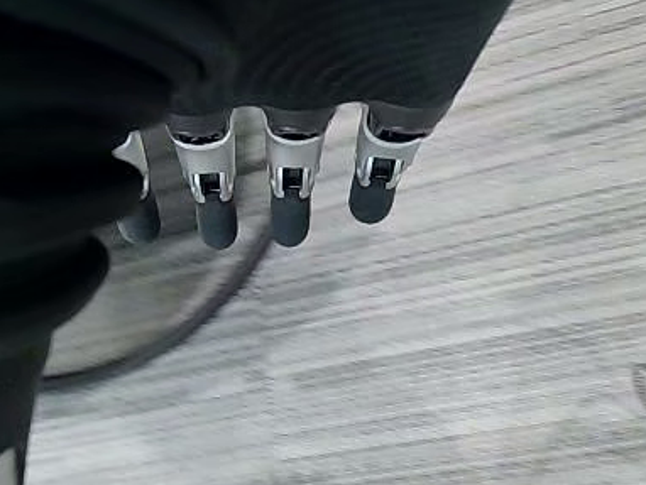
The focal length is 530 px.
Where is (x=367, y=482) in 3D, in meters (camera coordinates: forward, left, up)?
(0.568, -0.046, -0.254)

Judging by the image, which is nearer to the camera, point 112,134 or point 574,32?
point 112,134

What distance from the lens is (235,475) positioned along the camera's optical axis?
57.6cm

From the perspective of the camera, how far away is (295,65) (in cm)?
8.7

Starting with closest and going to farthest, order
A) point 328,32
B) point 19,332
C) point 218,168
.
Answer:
point 19,332 < point 328,32 < point 218,168

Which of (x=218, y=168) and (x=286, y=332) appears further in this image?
(x=286, y=332)

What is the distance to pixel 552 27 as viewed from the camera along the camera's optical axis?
671 mm

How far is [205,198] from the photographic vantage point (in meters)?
0.28

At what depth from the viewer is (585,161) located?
628 mm

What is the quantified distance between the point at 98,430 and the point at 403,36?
0.63 meters

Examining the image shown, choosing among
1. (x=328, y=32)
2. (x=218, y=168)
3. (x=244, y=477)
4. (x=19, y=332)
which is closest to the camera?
(x=19, y=332)

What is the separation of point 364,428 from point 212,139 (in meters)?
0.47

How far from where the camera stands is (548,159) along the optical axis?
24.87 inches

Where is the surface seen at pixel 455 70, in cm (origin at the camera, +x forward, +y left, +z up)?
(10.3, -2.4, 3.2)

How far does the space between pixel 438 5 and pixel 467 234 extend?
21.89 inches

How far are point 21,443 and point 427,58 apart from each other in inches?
3.41

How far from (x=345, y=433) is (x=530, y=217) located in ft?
1.02

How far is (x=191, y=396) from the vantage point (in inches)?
23.48

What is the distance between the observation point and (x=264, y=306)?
612 millimetres

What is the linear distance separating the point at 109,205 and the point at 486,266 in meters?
0.58

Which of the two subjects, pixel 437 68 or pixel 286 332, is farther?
pixel 286 332

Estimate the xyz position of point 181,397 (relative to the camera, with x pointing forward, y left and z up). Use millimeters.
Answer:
(597, 163, -180)

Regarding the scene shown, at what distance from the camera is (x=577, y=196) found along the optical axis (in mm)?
620
